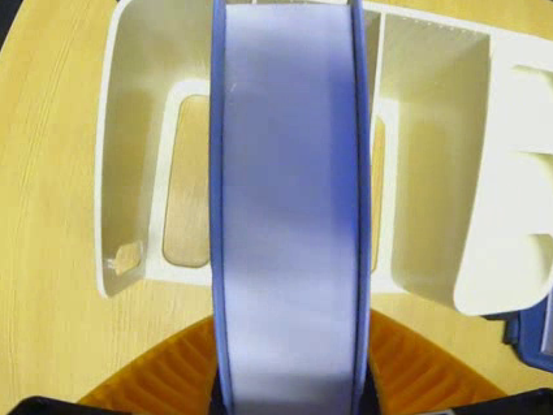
The estimated depth of the spot at 485,264 from the camera is 27.5 cm.
The estimated depth of the spot at 100,320 from the camera is 36.7 cm.
The estimated depth of the spot at 44,264 from the camera is 35.9 cm.
The estimated depth of the spot at 102,7 from the camera is 36.8 cm.
The estimated depth of the spot at 167,187 from the camera is 37.6 cm.
The estimated depth of the spot at 240,143 from the camera is 11.2 cm.
